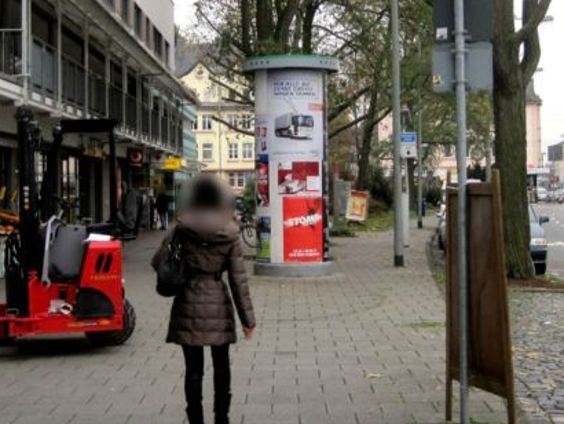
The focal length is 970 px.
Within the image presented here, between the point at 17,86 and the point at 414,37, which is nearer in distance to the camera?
the point at 17,86

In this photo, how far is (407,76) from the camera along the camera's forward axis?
36.5 metres

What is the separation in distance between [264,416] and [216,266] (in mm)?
1413

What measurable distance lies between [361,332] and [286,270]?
6.33m

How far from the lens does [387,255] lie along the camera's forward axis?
23.3 meters

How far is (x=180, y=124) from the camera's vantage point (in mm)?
49473

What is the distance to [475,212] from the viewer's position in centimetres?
609

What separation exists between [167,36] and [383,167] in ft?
68.5

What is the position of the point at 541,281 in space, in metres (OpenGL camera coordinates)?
(4.10, -1.10, -15.18)

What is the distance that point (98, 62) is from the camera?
102ft

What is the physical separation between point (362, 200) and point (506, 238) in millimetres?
21411

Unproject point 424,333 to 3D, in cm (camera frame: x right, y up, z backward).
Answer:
(154, -131, -1047)

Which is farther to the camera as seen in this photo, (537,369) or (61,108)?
(61,108)

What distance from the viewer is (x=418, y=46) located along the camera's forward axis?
108 ft

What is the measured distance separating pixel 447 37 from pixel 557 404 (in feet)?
9.28

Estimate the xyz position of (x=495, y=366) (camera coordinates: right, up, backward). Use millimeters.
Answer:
(1278, -923, -5781)

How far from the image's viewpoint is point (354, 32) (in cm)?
3476

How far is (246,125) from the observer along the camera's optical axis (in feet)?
148

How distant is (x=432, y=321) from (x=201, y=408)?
19.8 ft

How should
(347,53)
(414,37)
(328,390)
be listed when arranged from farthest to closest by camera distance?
(347,53)
(414,37)
(328,390)

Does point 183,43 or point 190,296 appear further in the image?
point 183,43

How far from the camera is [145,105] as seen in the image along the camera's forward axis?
36.9 meters

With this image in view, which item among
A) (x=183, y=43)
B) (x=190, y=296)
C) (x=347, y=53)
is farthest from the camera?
(x=183, y=43)
